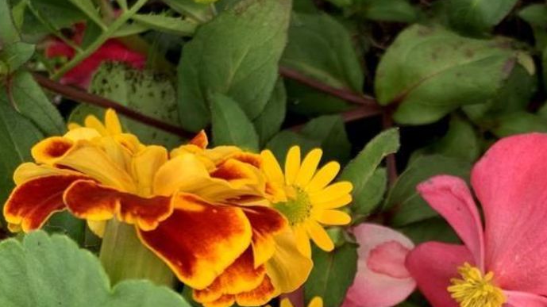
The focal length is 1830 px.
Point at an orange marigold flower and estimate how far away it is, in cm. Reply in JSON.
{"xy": [167, 208], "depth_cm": 29.3}
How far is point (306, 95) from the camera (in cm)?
40.4
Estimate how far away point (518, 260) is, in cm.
35.7
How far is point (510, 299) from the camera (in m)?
0.358
